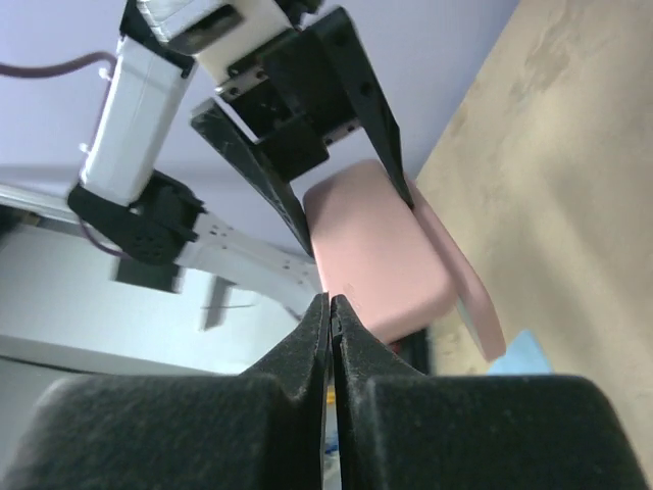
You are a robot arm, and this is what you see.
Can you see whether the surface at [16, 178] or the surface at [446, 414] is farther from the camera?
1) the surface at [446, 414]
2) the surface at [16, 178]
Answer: 2
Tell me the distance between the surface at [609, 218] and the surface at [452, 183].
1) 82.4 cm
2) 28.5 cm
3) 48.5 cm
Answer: 2
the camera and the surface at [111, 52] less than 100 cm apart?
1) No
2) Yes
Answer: 2
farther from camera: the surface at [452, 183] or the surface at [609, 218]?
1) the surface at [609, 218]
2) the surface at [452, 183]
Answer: 2
